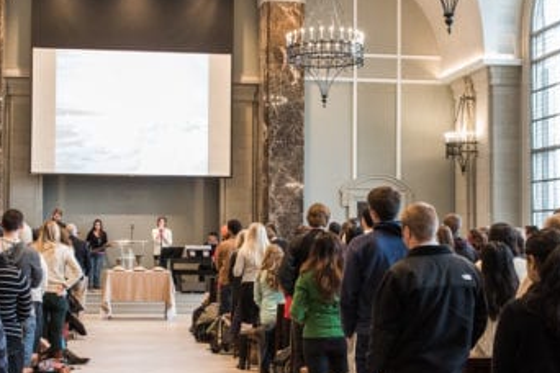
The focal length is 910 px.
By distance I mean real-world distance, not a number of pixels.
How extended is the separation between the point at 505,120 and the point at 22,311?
14.0 metres

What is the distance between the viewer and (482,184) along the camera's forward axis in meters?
18.1

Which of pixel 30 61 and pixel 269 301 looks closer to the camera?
pixel 269 301

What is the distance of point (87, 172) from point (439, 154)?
294 inches

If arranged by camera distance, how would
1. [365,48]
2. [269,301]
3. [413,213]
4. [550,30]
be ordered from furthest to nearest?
[365,48] → [550,30] → [269,301] → [413,213]

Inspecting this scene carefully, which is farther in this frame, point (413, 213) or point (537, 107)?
point (537, 107)

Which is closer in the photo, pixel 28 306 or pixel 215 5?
pixel 28 306

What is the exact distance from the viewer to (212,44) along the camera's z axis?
18386 mm

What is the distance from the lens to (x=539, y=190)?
16907 millimetres

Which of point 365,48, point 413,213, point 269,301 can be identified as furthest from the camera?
point 365,48

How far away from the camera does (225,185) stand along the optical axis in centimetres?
1929

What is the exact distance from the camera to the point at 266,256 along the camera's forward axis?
350 inches

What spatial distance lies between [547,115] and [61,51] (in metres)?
9.32

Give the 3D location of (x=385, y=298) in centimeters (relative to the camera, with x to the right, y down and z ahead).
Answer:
(51, 55, 444)

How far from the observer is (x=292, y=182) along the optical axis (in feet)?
58.5

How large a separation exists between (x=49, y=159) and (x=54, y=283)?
9.21m

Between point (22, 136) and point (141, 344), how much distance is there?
7815 millimetres

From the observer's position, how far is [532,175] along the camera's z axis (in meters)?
17.1

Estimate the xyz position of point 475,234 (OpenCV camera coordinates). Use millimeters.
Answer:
(1897, 473, 8958)

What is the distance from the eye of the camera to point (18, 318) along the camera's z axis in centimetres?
486

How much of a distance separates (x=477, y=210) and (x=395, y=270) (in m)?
14.2

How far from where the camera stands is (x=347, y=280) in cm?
544

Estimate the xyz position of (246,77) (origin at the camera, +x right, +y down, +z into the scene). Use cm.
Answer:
(-72, -230, 1924)
